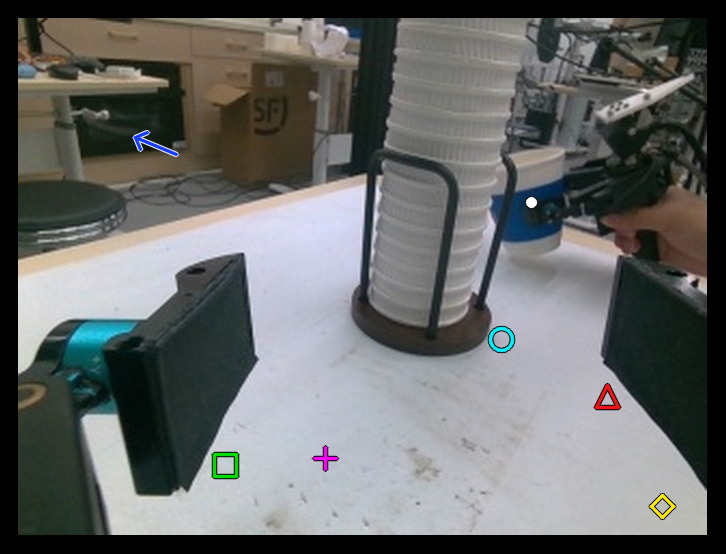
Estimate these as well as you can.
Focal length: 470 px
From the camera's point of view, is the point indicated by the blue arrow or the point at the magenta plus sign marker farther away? The point indicated by the blue arrow
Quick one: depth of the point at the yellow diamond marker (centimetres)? Around 22.2 cm
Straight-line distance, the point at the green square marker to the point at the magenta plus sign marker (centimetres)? Around 4.7 cm
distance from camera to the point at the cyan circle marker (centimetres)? Around 34.4 cm
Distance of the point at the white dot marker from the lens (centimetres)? Around 43.4 cm
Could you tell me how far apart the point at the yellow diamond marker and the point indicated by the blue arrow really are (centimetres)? Around 277.4 cm
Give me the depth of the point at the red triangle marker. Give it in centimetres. Around 29.5 cm
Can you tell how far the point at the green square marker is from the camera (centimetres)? Around 22.7 cm
